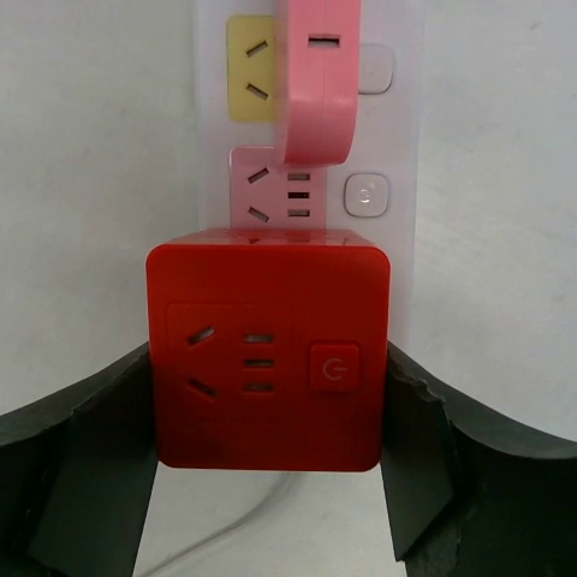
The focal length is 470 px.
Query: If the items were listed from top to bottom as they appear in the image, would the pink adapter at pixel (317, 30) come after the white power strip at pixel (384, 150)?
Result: no
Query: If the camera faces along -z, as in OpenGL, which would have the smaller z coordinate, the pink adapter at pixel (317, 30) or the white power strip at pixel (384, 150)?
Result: the white power strip
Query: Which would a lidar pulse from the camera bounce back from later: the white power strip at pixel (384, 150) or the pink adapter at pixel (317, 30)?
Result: the white power strip
